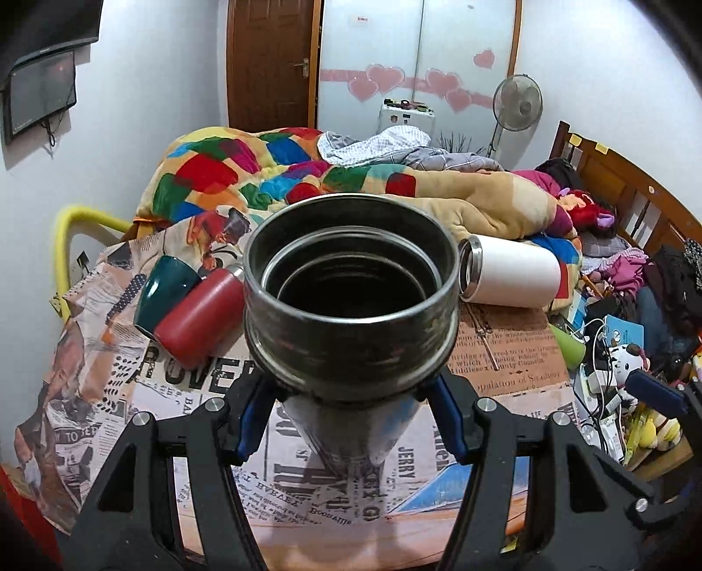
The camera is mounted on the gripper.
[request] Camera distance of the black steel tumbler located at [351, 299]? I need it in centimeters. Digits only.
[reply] 12.6
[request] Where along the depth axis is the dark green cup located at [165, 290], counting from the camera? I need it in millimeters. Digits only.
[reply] 242
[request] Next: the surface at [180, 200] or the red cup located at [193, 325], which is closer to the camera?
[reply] red cup located at [193, 325]
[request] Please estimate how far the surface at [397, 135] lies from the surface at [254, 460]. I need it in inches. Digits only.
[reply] 40.2
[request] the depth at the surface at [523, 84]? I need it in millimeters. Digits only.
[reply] 1086
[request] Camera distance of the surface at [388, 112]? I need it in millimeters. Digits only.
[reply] 1489
